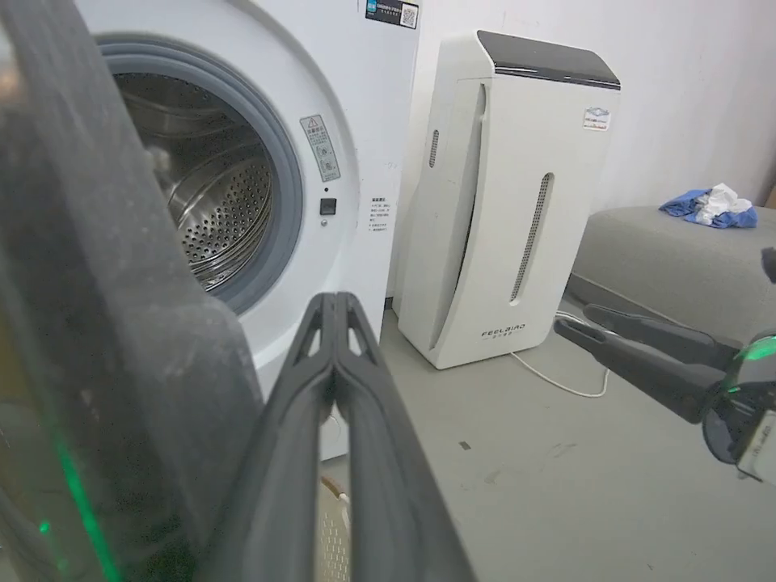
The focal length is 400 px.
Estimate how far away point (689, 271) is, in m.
1.004
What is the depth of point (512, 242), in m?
0.868
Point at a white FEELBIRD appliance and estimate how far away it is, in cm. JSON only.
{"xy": [516, 201], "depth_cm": 82.7}
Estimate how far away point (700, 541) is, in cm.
62.5
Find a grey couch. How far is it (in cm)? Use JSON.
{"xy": [676, 258], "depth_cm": 103.0}
